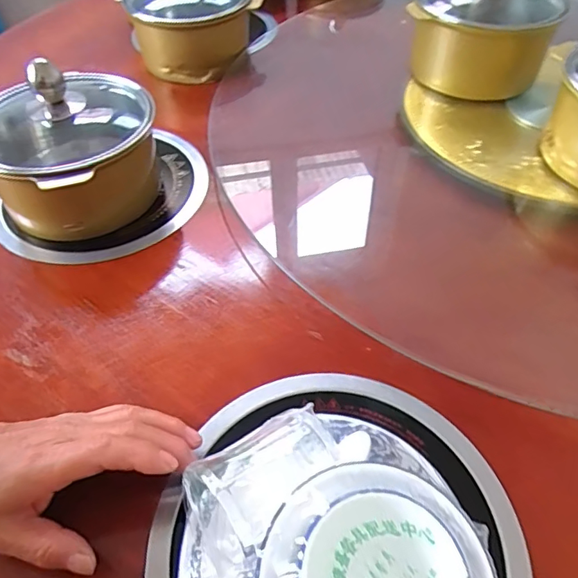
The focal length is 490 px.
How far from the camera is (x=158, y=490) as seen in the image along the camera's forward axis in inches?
12.55

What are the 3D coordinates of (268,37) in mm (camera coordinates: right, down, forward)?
(-30, -375, 724)

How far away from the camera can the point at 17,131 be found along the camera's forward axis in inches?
17.35

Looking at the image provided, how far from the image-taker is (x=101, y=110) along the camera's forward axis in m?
0.47

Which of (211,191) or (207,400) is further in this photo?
(211,191)

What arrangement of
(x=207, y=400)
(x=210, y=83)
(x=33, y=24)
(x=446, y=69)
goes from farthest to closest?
(x=33, y=24) → (x=210, y=83) → (x=446, y=69) → (x=207, y=400)

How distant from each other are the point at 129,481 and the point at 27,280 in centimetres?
21.6

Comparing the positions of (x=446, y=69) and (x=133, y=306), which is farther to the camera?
(x=446, y=69)

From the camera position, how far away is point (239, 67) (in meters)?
0.67

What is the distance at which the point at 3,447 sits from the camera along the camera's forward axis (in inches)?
11.37

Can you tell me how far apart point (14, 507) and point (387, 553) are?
0.20 metres

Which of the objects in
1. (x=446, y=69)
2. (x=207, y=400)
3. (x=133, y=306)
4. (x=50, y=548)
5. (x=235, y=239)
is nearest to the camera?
(x=50, y=548)

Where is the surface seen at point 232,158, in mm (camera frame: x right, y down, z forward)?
(-197, -457, 1709)

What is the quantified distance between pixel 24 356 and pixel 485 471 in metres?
0.34

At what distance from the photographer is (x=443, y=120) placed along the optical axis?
56.1 centimetres

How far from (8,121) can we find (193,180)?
174 mm

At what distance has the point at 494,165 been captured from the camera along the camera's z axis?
0.50 metres

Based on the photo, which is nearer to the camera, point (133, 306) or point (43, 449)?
point (43, 449)

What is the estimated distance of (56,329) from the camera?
397 millimetres

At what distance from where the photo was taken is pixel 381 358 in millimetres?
386

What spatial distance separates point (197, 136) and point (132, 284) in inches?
9.71

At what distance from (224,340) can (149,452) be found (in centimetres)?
12.9

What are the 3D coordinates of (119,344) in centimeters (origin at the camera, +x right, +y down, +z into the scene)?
(-13.3, 4.3, 38.9)
